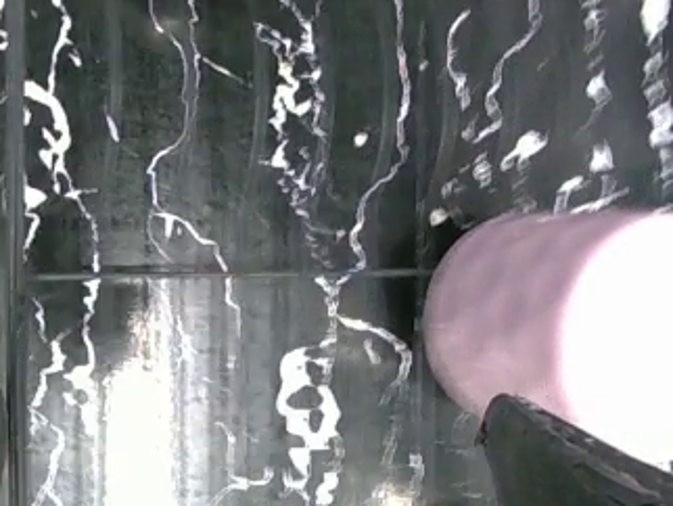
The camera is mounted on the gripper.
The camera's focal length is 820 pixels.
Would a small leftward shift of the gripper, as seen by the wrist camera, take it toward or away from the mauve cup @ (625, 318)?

away from

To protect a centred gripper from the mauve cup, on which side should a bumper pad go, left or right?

right

